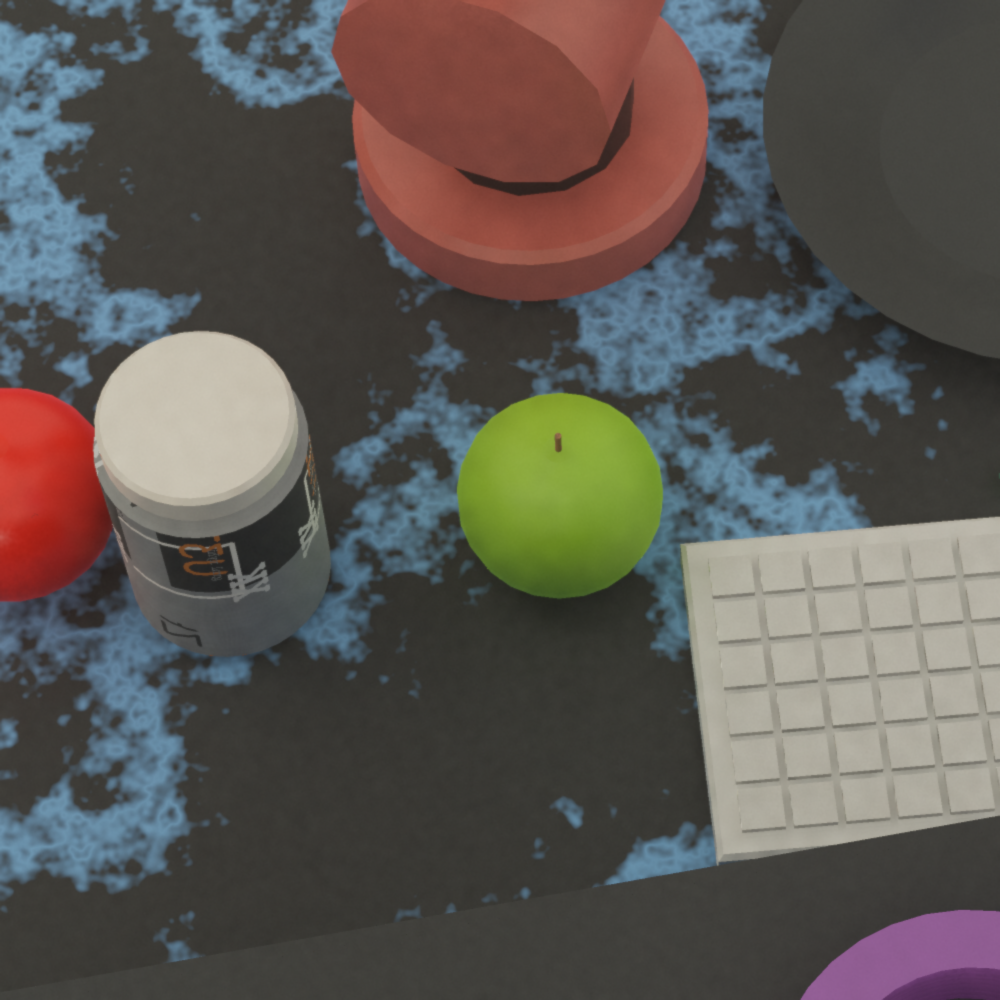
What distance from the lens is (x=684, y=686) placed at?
1.160 meters

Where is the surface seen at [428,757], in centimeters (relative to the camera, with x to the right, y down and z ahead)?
(-2.7, 9.6, 115.0)

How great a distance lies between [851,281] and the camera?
1.215 meters

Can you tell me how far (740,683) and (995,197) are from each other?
0.249m

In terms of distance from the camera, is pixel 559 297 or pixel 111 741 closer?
pixel 111 741

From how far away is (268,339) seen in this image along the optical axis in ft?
4.063

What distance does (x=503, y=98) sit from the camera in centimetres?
113.6

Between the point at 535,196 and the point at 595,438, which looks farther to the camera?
the point at 535,196

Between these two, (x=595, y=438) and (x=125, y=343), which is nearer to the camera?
(x=595, y=438)

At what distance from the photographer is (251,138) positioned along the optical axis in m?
1.285

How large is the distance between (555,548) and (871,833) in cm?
15.4

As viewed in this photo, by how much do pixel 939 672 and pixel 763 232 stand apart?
8.39 inches

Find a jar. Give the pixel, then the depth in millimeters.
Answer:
(212, 493), 1065 millimeters

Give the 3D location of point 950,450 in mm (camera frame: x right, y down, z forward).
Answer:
(176, -19, 1204)

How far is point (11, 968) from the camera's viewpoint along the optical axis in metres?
1.116

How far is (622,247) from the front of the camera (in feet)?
4.006

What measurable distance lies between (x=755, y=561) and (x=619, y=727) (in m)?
0.082

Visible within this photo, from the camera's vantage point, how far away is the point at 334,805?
1.142 m
